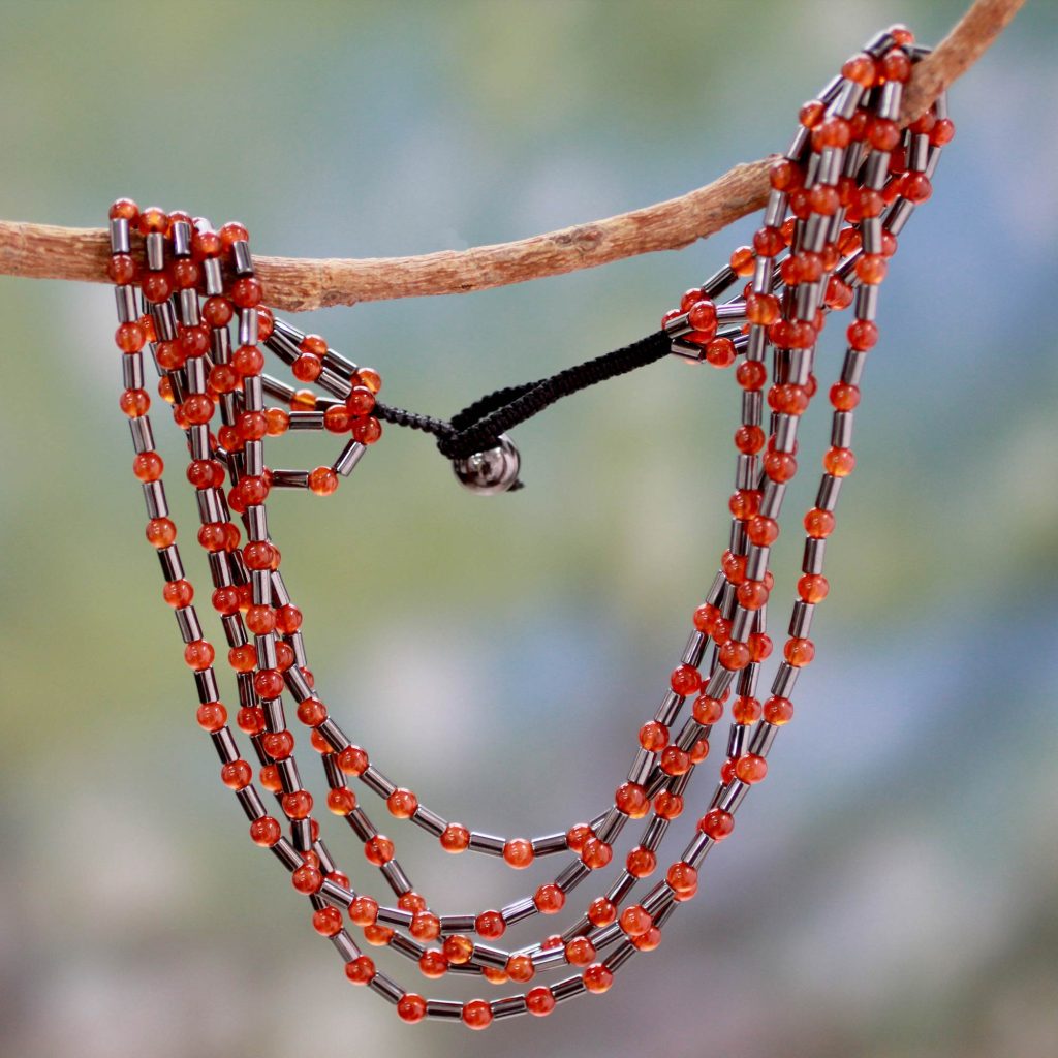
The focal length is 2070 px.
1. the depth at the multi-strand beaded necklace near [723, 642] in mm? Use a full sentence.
The camera is 282 mm from the multi-strand beaded necklace near [723, 642].
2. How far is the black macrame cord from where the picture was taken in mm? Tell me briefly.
Its depth is about 286 mm.
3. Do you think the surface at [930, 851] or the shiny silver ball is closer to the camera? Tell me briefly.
The shiny silver ball, by the look of it.
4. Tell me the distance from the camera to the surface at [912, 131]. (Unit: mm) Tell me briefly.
Approximately 273 mm.
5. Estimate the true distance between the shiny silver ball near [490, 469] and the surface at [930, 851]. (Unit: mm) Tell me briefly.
roughly 141 mm
